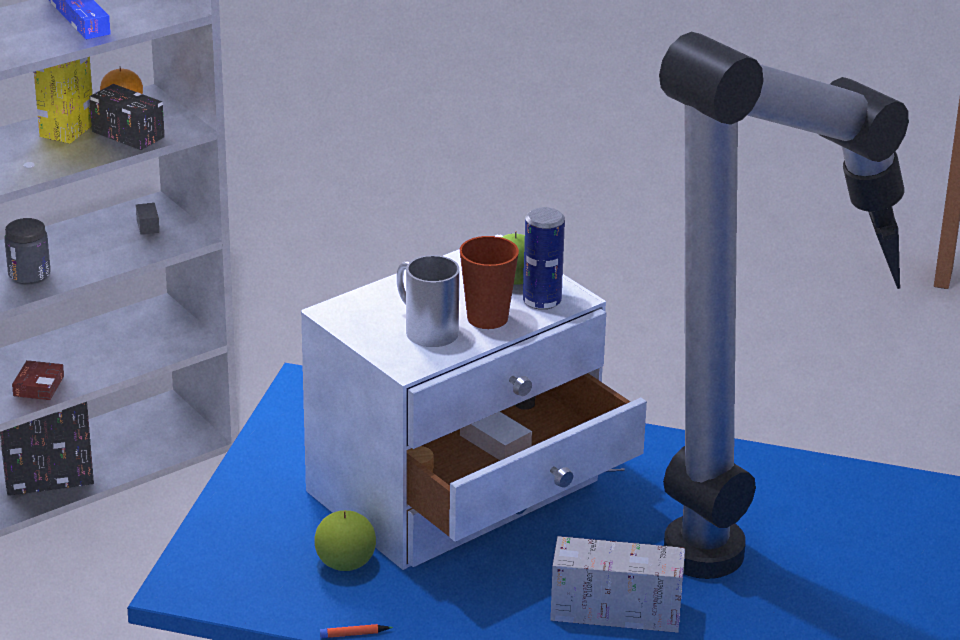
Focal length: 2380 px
Question: Is the spot at pixel 753,167 located more distant from the camera compared to the cup at 488,279?
Answer: Yep.

Question: How far off is the can at 543,258 from whoever took this picture?
Answer: 10.4 ft.

Question: what is distance of the box at 617,584 to the camera
Answer: 10.1 ft.

